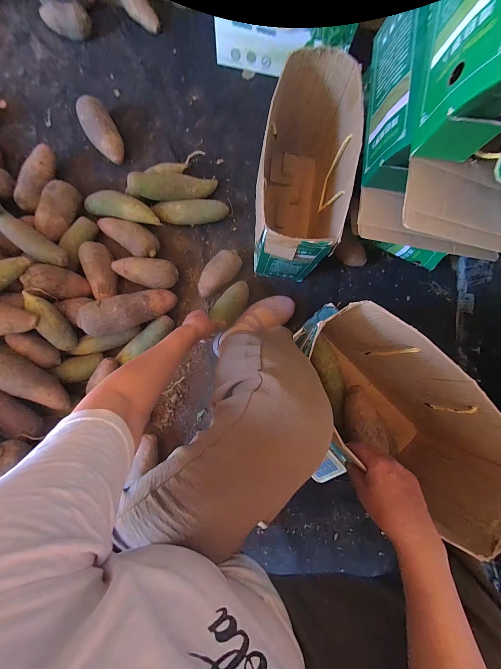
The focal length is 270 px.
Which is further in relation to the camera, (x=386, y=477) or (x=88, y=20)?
(x=88, y=20)

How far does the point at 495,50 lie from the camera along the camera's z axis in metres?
0.245

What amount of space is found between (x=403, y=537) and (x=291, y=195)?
2.464ft

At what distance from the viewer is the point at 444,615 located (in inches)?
10.05

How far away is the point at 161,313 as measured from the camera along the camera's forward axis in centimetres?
66.3

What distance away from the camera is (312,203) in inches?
29.24

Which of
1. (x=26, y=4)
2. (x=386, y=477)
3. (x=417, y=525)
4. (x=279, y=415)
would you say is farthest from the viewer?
(x=26, y=4)

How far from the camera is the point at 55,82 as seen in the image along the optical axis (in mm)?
719

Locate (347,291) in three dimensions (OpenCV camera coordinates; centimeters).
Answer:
(26.9, -11.9, 73.5)

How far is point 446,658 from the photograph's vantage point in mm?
241

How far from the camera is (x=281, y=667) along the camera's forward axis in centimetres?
22.1

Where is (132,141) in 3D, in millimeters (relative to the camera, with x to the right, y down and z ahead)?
(-318, -518, 712)

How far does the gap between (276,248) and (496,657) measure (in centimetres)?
60.2

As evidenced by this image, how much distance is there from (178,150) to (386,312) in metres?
0.710

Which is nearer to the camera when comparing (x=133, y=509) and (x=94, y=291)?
(x=133, y=509)

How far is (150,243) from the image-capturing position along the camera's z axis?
2.149ft

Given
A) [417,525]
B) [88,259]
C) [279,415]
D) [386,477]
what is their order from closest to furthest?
1. [279,415]
2. [417,525]
3. [386,477]
4. [88,259]

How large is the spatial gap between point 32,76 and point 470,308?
132.0cm

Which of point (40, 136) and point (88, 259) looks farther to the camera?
point (40, 136)

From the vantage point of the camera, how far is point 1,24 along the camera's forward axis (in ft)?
2.294

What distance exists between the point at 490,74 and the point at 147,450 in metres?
0.796

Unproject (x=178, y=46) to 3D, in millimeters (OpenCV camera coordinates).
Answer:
(-196, -784, 722)

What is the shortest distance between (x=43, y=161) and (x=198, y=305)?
1.663 feet
